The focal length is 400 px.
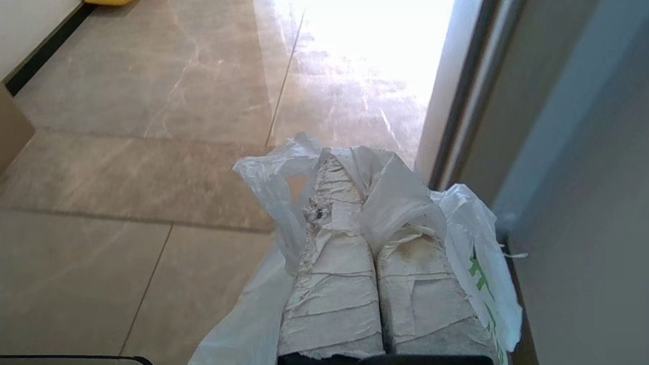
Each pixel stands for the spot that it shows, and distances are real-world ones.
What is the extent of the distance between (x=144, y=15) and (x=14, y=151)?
718 millimetres

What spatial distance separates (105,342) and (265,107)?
0.694 meters

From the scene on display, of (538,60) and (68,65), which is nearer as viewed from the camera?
(538,60)

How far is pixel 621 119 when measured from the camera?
48.1cm

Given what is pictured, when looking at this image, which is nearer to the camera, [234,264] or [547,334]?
[547,334]

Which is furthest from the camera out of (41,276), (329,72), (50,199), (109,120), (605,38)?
(329,72)

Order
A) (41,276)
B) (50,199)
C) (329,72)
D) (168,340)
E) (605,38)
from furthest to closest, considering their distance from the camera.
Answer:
(329,72), (50,199), (41,276), (168,340), (605,38)

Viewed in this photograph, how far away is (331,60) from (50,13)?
928 millimetres

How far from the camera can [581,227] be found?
54.9 cm

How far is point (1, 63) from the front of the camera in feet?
3.782

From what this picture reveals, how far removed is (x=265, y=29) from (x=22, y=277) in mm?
1019

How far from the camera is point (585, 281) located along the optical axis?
532mm

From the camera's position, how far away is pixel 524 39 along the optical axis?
18.64 inches

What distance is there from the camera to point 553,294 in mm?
612

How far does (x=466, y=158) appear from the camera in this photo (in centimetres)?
63.6

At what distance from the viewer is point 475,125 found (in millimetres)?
591

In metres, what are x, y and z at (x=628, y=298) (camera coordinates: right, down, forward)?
(0.345, 0.132, 0.450)

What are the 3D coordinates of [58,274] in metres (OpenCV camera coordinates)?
(-0.540, 0.187, 0.813)

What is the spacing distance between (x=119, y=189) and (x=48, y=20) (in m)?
0.768

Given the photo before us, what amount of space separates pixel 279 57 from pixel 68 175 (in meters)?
0.691

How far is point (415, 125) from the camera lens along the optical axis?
109.5cm

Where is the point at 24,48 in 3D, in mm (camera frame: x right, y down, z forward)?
(-913, -407, 1225)

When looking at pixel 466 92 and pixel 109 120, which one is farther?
pixel 109 120
